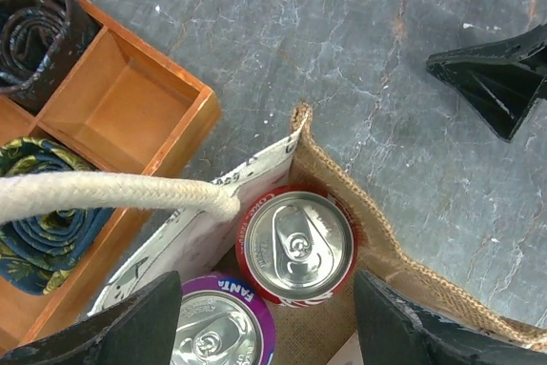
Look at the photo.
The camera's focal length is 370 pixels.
Tell me if the red can at [297, 247] would slide into a 37 mm opening without touching the sides. Return a boolean. False
Tell me how far it is between the wooden tray at [128, 110] and the purple can at [225, 334]. Roughly is fine. 210 mm.
Ranking the wooden tray at [128, 110] and the red can at [297, 247] by distance from the camera, which comes out farther? The wooden tray.
